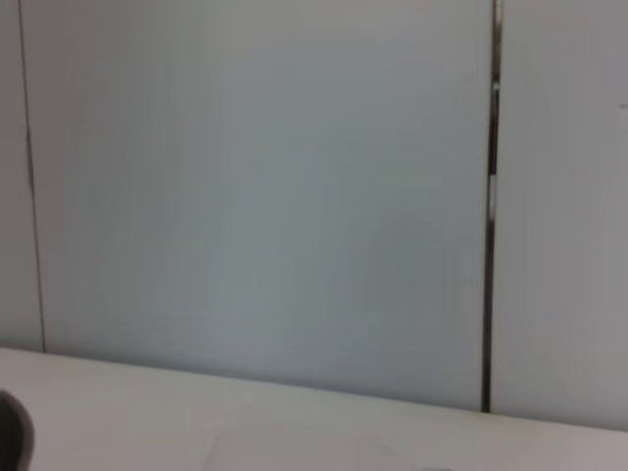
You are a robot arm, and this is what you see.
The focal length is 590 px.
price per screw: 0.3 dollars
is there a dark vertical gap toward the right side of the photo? yes, there's a dark gap running up and down on the right.
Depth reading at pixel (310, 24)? 42.5 centimeters
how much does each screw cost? each screw costs 0.3 dollars.
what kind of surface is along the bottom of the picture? a plain, pale flat surface
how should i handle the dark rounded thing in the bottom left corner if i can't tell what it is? gently, after a better look
